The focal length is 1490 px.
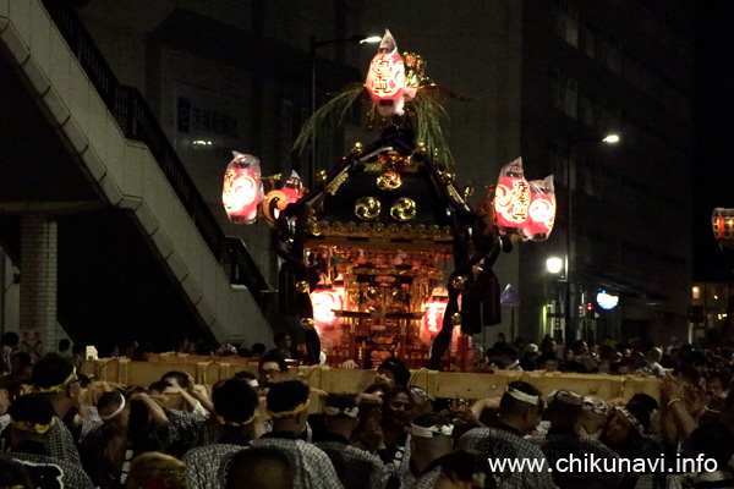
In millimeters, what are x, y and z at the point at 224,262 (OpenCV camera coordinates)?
(-3062, 381, 31938)

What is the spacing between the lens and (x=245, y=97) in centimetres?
3672

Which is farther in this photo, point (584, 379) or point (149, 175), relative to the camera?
point (149, 175)

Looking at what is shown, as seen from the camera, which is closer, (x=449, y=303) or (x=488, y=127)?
(x=449, y=303)

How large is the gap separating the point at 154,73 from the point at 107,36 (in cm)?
202

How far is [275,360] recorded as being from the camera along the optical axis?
1365 cm

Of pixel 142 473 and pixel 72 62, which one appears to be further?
pixel 72 62

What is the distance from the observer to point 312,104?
29797 millimetres

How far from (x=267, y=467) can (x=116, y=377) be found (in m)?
9.10

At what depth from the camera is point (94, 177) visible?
2480 cm

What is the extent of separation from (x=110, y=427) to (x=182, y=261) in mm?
18210

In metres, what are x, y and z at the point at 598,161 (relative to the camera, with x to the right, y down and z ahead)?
(8.70, -3.10, 55.78)

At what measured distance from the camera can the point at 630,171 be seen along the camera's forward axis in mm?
60750

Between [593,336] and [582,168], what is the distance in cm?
643

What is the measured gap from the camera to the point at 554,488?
27.4 feet

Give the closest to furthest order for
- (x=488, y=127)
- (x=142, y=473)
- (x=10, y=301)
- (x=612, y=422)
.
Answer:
(x=142, y=473) < (x=612, y=422) < (x=10, y=301) < (x=488, y=127)

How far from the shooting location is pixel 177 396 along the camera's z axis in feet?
35.8

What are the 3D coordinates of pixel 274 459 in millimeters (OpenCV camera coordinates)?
(-387, 900, 6230)

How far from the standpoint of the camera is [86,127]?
2444cm

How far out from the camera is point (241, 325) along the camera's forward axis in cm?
3106

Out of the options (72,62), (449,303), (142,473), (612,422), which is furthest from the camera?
(72,62)

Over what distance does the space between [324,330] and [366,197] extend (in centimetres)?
224

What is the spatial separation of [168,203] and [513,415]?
19.3 meters
